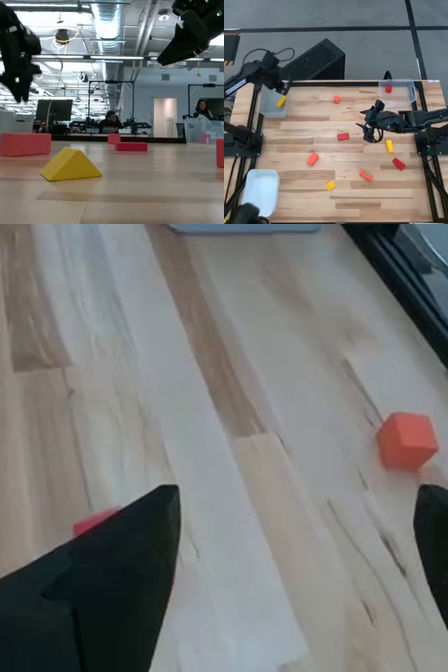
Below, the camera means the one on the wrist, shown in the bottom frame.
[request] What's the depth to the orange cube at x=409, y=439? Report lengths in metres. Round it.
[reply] 0.35 m
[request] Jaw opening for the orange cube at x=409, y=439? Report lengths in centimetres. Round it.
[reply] 4 cm
